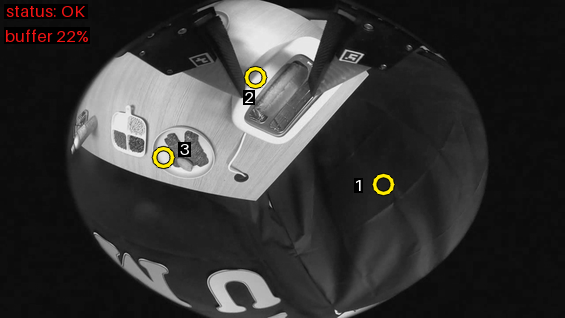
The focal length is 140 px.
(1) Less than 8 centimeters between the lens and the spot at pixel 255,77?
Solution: no
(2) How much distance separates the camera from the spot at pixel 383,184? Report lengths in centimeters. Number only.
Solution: 53.9
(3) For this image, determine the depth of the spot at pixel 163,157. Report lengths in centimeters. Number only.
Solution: 34.5
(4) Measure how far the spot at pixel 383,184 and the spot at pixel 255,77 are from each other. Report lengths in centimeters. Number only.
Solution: 71.1
